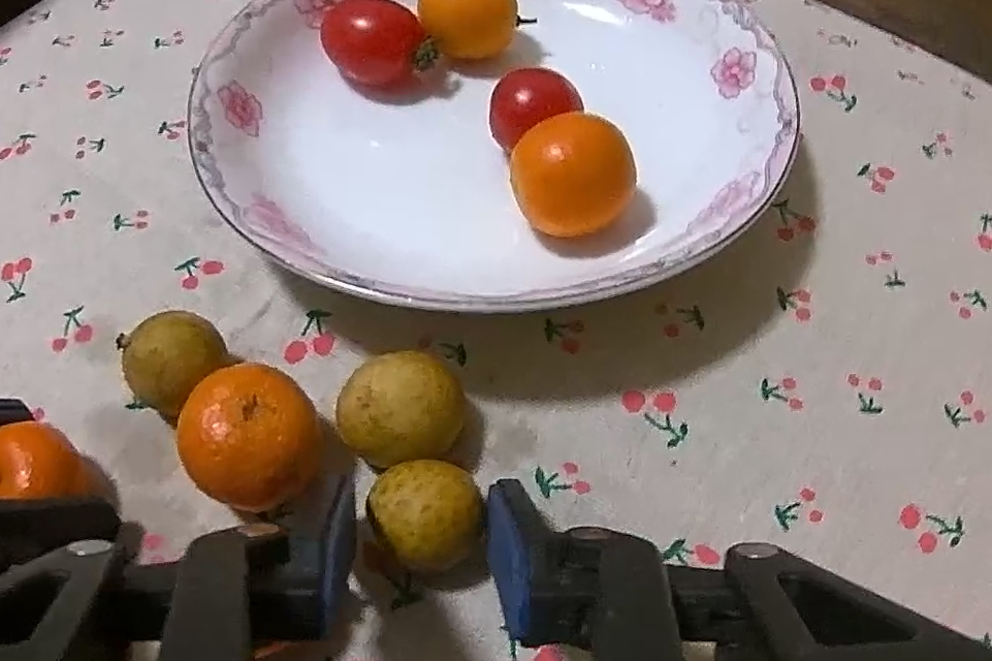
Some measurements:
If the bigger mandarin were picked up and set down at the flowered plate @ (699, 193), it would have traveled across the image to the right.
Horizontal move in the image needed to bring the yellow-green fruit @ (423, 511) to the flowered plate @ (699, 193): right.
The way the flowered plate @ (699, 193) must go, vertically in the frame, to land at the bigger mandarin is down.
